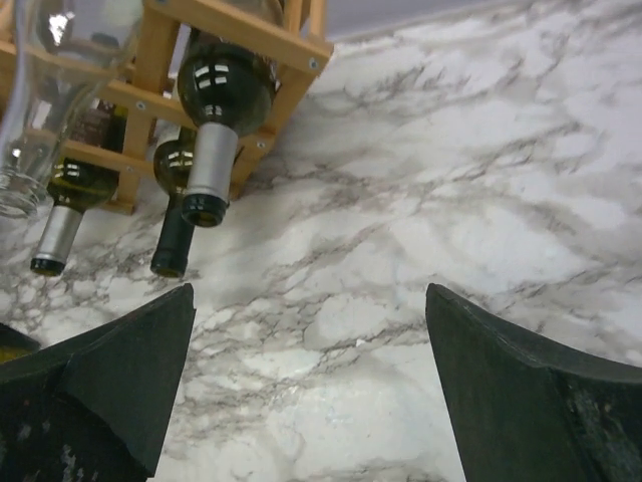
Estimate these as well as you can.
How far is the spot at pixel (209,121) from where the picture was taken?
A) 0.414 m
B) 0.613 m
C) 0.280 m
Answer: C) 0.280 m
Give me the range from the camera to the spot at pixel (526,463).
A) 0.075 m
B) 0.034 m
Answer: A) 0.075 m
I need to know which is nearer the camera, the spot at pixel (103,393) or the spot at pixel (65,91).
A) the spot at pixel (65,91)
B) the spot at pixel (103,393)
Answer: B) the spot at pixel (103,393)
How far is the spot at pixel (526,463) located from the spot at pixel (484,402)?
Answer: 0.019 m
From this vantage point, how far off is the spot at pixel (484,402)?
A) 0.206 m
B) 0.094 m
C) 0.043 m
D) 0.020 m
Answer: B) 0.094 m
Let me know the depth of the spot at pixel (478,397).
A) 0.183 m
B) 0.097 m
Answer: B) 0.097 m
